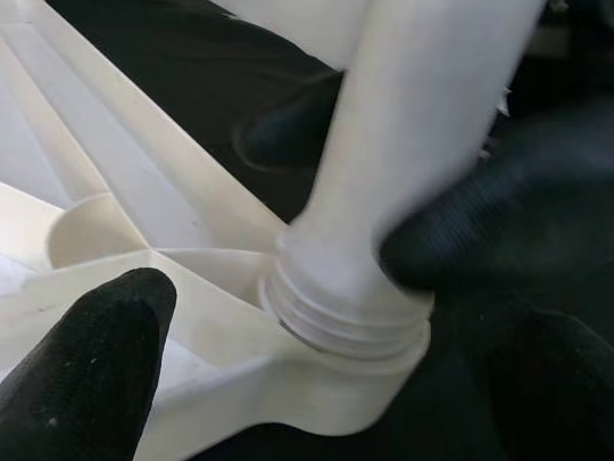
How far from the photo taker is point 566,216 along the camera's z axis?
8.1cm

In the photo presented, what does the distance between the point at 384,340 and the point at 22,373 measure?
0.343 feet

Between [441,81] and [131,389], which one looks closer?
[131,389]

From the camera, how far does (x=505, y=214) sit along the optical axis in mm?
81

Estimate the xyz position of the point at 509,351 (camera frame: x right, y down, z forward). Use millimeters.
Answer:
(35, 21, 81)

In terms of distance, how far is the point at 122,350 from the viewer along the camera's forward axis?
7.0cm

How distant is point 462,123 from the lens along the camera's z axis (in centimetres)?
10.9

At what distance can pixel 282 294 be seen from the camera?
145 mm

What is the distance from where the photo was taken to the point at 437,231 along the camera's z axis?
0.083 metres

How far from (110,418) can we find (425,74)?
0.091 metres

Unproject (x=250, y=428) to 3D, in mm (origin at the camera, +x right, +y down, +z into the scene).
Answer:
(-20, 70, 163)

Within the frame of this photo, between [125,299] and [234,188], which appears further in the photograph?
[234,188]

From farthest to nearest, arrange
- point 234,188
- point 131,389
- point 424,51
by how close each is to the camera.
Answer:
point 234,188 > point 424,51 > point 131,389

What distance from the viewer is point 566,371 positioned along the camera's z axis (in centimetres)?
7.0

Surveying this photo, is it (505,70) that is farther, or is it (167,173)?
(167,173)

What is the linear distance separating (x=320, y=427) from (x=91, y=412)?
0.115 m

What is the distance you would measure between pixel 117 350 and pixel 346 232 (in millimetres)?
74

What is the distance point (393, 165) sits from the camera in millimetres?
116

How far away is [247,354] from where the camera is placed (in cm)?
14.0

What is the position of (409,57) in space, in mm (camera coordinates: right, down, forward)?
(23, -39, 105)

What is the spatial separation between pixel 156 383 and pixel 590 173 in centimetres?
8.3

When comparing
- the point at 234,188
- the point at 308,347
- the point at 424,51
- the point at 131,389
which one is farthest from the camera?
the point at 234,188

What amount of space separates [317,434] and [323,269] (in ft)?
0.225
